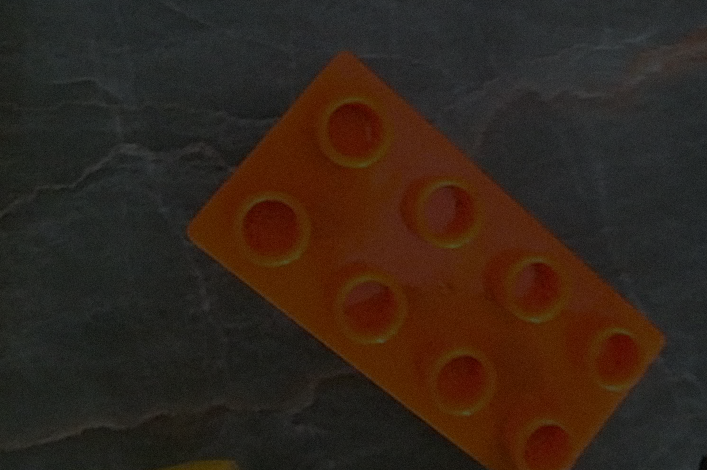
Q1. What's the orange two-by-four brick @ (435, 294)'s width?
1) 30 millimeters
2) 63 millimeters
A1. 1

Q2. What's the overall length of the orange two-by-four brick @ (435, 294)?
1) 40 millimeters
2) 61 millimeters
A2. 2

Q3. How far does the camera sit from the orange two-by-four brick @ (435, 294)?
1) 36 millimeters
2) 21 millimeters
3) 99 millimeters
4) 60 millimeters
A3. 3

